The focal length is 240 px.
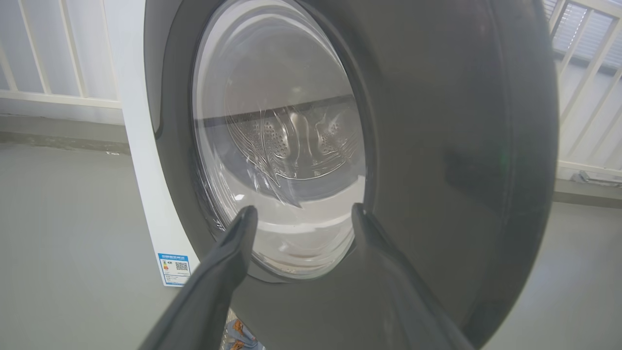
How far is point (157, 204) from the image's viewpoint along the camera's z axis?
0.470 m

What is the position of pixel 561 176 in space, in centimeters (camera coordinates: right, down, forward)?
(157.6, 4.1, 143.9)

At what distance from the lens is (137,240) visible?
2.353 ft

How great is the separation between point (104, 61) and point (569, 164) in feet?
8.339

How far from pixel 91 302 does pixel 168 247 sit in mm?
244

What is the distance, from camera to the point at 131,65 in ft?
1.174

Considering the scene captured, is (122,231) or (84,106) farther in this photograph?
(84,106)

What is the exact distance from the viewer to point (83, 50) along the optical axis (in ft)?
3.271

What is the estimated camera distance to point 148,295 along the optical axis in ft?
1.883

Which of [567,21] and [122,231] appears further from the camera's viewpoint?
[567,21]

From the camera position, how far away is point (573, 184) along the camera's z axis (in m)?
1.419

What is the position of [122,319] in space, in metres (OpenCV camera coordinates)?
(-0.420, 0.332, 0.515)

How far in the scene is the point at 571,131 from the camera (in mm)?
1278

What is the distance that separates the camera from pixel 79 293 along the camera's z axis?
1.798 ft

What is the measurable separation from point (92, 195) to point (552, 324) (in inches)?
60.98

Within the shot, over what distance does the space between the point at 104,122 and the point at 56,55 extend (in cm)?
36.1

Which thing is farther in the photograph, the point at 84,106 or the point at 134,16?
the point at 84,106

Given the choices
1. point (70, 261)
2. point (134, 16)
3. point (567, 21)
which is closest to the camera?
point (134, 16)

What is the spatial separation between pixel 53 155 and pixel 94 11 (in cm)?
68.0

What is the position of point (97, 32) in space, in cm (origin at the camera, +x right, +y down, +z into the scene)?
(-90.0, -58.3, 96.7)

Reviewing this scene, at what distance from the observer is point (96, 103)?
1.119 meters

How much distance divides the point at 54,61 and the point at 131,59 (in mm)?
1131

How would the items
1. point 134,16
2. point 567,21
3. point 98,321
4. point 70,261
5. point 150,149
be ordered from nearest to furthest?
point 134,16, point 150,149, point 98,321, point 70,261, point 567,21
